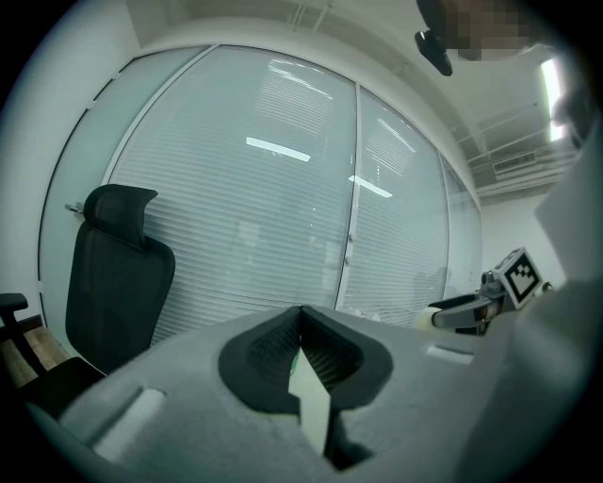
<question>In this image, which is closer: the spot at 200,186 or the spot at 334,162? Tell me briefly.</question>
<answer>Closer: the spot at 200,186</answer>
<question>Which is further off, the spot at 212,207 or the spot at 382,207? Tell me briefly.</question>
<answer>Farther: the spot at 382,207</answer>
<question>camera to the spot at 355,149 distance pls
Tell me briefly.</question>
<answer>62.3 centimetres, roughly.</answer>
<question>Find the real distance, not the image one, between the spot at 200,186 and the spot at 382,207. Tell me briefly.</question>
<answer>Roughly 79.1 centimetres in a straight line.</answer>
<question>Who is nearer to the camera, the spot at 369,310 or the spot at 409,288? Answer in a sentence.</question>
<answer>The spot at 369,310 is nearer.</answer>
<question>How far does the spot at 355,149 sit from the spot at 369,310? Tell me briefly.</question>
<answer>About 79.5 centimetres, straight-line.</answer>
